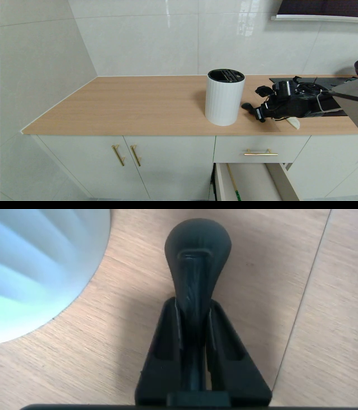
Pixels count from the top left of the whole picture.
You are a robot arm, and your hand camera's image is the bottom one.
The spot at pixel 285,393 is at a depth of one hundred forty-one millimetres.
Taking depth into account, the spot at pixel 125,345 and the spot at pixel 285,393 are one hundred thirty millimetres apart.
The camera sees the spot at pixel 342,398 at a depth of one hundred forty millimetres.
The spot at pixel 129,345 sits one hundred forty-three millimetres from the camera.
